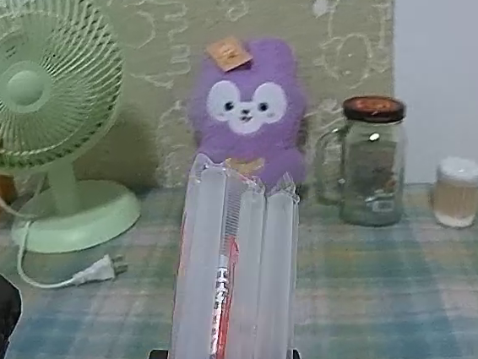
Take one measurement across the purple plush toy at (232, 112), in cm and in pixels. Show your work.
Actual size ≈ 13.7 cm
Opposite edges: (188, 112), (303, 112)
Size in pixels = 303 − 188 = 115 px
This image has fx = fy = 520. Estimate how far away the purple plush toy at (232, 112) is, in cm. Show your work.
Depth = focal length × actual size ÷ size in pixels = 520 × 13.7 ÷ 115 = 61.9 cm
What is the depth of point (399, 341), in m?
0.42
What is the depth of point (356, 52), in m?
0.61
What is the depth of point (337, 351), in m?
0.42
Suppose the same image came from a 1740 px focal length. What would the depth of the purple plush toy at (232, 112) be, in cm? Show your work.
Depth = focal length × actual size ÷ size in pixels = 1740 × 13.7 ÷ 115 = 207.3 cm
